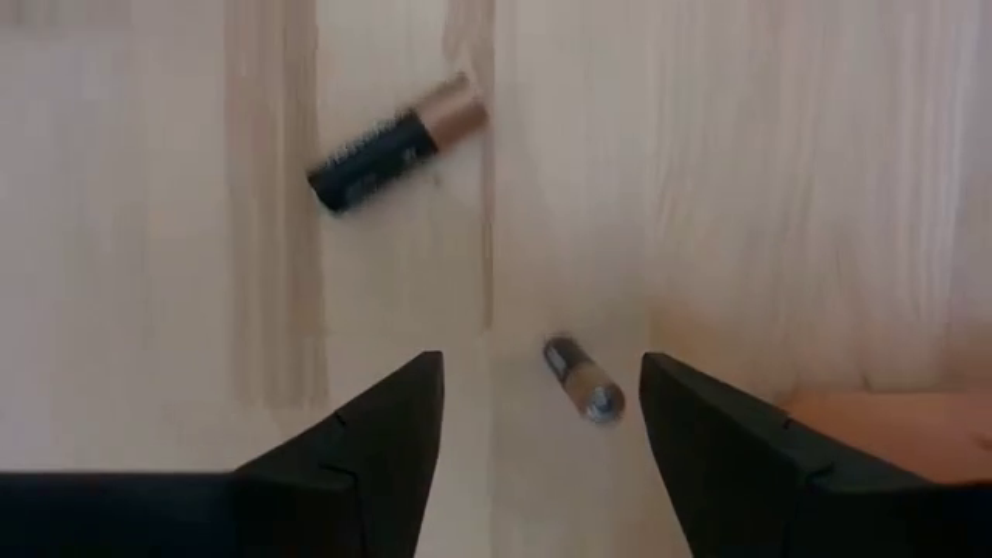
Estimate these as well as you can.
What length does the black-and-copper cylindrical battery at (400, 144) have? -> 49 mm.
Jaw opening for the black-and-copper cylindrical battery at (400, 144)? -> 13 mm.
